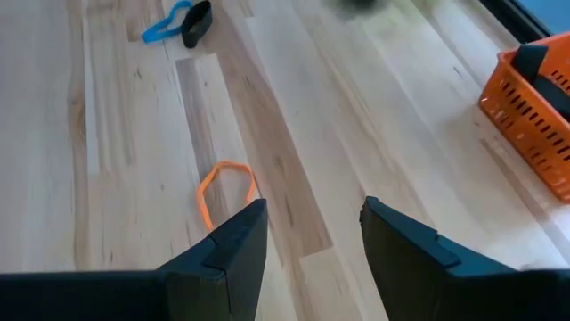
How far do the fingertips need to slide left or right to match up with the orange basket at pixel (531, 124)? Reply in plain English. I'd say 20.3 cm right.
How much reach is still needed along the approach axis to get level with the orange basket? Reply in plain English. I'd say 15.4 cm.
